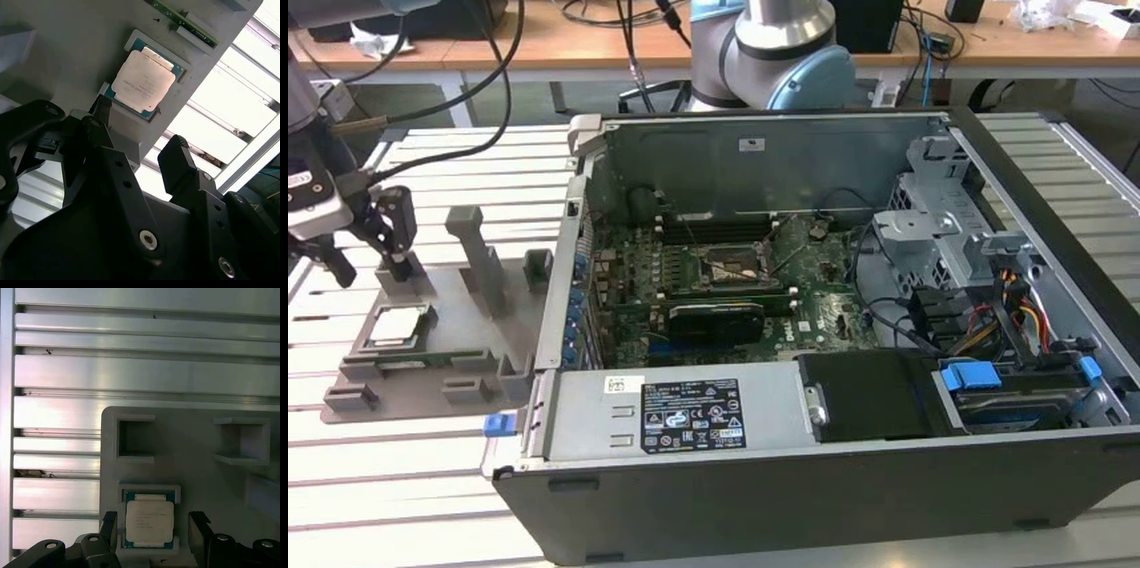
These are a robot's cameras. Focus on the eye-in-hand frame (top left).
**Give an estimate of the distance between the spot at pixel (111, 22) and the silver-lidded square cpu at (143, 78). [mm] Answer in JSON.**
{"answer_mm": 51}

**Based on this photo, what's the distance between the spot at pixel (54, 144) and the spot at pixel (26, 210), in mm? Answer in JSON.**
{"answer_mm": 223}

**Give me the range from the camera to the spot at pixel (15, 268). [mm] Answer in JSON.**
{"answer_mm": 51}

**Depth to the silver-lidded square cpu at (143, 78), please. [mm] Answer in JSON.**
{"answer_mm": 189}

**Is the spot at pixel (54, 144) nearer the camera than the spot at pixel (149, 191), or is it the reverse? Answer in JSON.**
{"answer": "spot at pixel (54, 144)"}

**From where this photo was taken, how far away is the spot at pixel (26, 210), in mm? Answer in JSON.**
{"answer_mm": 281}

